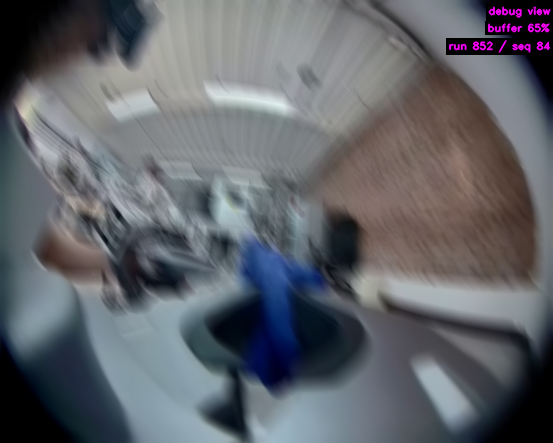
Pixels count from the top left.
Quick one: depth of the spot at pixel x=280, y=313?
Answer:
0.10 metres.
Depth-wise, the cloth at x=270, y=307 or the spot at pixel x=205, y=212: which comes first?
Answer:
The cloth at x=270, y=307.
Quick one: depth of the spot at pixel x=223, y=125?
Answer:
2.26 metres.
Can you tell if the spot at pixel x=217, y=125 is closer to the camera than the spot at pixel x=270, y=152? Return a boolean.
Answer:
True
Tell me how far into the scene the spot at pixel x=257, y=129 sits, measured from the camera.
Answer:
2.39 metres.
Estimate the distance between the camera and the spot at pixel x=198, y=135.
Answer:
2.46 metres.
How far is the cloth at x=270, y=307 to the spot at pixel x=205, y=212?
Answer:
1.64 metres.
